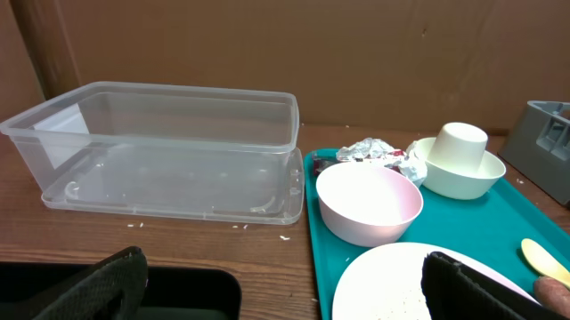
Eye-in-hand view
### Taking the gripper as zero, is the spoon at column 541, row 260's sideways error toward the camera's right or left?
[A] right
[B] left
A

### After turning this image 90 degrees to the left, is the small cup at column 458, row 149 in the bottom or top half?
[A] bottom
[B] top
B

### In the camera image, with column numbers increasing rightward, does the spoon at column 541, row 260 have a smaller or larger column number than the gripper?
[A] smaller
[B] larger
B

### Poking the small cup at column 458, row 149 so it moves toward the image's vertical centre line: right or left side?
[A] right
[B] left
A

